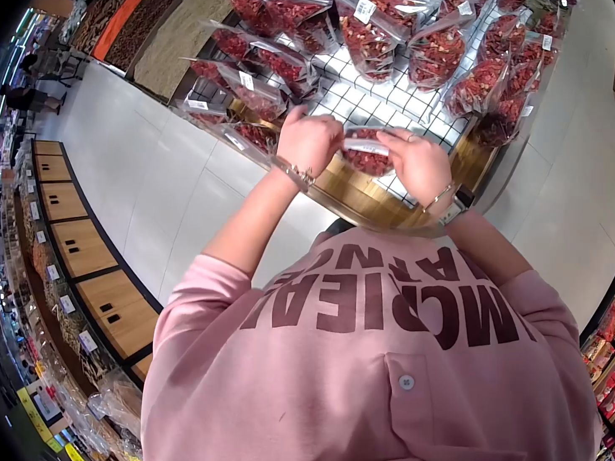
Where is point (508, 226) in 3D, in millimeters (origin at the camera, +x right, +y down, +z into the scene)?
(1121, -26, 1135)

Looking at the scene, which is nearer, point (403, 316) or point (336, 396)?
point (336, 396)

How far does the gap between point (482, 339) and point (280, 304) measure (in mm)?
169

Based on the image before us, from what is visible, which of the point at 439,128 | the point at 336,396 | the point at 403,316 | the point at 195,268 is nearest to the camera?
the point at 336,396

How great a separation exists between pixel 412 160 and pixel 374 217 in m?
0.34

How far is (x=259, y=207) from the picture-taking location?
317mm

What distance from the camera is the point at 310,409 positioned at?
13.8cm

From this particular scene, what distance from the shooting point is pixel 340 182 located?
0.65 meters

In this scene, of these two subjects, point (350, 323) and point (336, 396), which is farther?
point (350, 323)

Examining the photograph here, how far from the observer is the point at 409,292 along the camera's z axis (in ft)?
0.71

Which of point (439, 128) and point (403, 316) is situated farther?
point (439, 128)

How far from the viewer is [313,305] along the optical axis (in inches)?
7.78

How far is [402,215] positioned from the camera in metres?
0.60

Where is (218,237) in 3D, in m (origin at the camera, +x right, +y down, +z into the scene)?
(-0.118, 0.008, 0.329)

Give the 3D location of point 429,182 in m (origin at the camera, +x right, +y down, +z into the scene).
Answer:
(0.149, -0.061, 0.289)

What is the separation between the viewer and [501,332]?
156mm

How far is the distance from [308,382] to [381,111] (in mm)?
536

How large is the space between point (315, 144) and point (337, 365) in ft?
0.80

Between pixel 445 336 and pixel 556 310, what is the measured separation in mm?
170

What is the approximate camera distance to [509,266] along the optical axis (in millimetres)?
246

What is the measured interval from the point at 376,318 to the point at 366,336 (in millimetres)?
16

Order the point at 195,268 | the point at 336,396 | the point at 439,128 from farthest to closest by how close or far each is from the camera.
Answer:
the point at 439,128, the point at 195,268, the point at 336,396

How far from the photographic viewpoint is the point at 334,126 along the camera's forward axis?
1.015 ft
